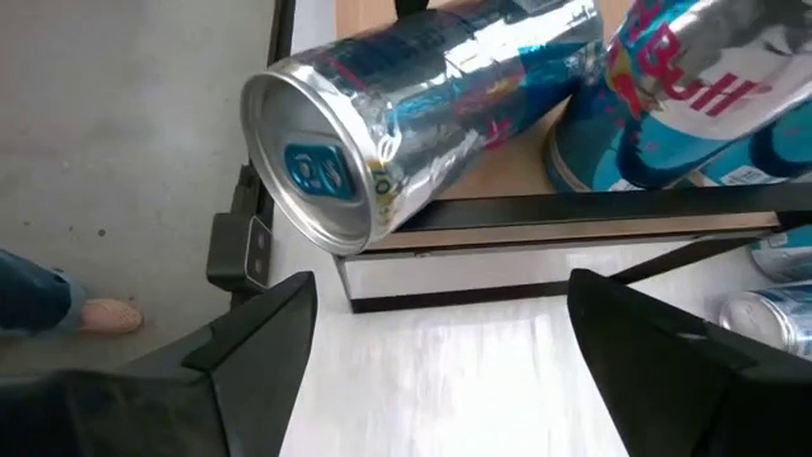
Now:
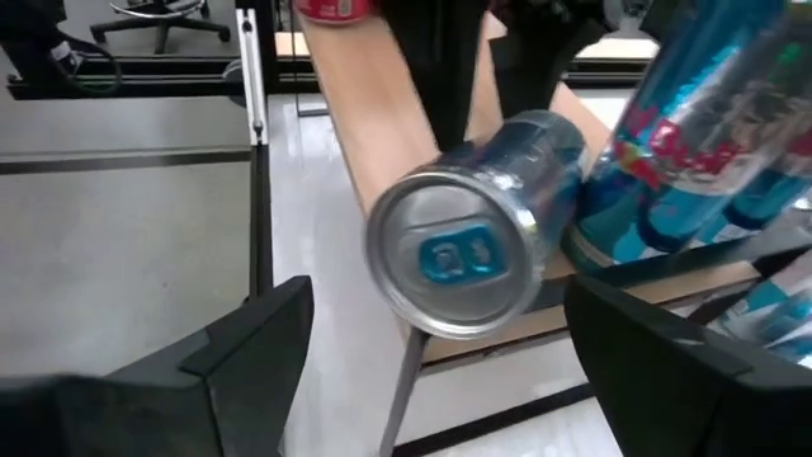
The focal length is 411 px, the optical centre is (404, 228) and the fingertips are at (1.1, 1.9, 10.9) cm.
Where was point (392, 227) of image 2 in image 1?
[270, 119]
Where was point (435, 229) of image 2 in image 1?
[297, 135]
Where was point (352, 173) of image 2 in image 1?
[337, 19]
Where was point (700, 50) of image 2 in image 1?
out of view
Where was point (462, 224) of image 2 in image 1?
[318, 139]
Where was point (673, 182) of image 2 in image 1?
[655, 112]
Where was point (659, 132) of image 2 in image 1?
[657, 43]
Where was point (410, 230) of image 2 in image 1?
[281, 128]
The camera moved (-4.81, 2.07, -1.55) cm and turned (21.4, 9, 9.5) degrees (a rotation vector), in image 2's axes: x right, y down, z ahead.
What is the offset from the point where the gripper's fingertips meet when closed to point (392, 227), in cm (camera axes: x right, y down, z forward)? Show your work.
Same point in image 1: (270, 119)
Lens distortion: small
Without the rotation = (270, 119) rotated by (-21.4, -9, -9.5) degrees = (193, 303)
Disparity in x = 193 - 392 = -199 px
Pixels from centre = 193 - 404 = -211 px
Depth = (focal length * move right - pixels from centre * move ahead) / disparity = (411 * (-4.81) - (-211) * (-1.55)) / (-199) = (-1976.91 - 327.05) / (-199) = -2303.96 / (-199) = 11.6 cm
Right of the camera = (x - centre x) * depth / focal length = (392 - 404) * 11.6 / 411 = -0.3 cm
Down from the camera = (y - centre y) * depth / focal length = (227 - 228) * 11.6 / 411 = 0.0 cm
Offset = (right, down, depth) - fingertips = (-0.3, 0.0, 11.6) - (1.1, 1.9, 10.9) = (-1.4, -1.9, 0.7) cm
Between the fingers? maybe
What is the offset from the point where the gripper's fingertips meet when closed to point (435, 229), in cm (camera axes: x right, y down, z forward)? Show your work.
Same point in image 1: (297, 135)
Lens distortion: small
Without the rotation = (297, 135) rotated by (-21.4, -9, -9.5) degrees = (223, 315)
Disparity in x = 223 - 435 = -212 px
Pixels from centre = 223 - 404 = -181 px
Depth = (focal length * move right - pixels from centre * move ahead) / disparity = (411 * (-4.81) - (-181) * (-1.55)) / (-212) = (-1976.91 - 280.55) / (-212) = -2257.46 / (-212) = 10.6 cm
Right of the camera = (x - centre x) * depth / focal length = (435 - 404) * 10.6 / 411 = 0.8 cm
Down from the camera = (y - centre y) * depth / focal length = (229 - 228) * 10.6 / 411 = 0.0 cm
Offset = (right, down, depth) - fingertips = (0.8, 0.0, 10.6) - (1.1, 1.9, 10.9) = (-0.3, -1.9, -0.3) cm
Between the fingers? maybe
